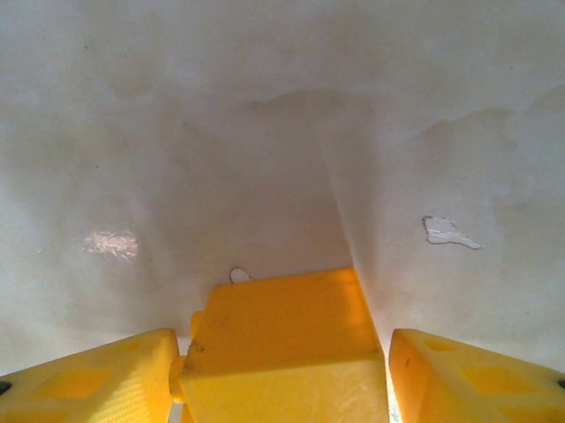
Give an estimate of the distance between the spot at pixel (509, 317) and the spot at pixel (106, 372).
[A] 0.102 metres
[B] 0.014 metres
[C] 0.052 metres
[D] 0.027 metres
[A]

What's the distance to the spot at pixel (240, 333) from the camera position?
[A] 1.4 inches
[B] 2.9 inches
[B]

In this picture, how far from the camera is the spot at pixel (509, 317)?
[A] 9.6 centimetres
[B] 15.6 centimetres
[A]

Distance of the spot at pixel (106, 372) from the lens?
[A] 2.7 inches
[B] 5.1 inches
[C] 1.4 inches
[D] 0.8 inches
[A]

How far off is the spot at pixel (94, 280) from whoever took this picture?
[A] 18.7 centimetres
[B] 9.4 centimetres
[B]

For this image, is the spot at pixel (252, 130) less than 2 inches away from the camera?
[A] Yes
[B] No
[B]

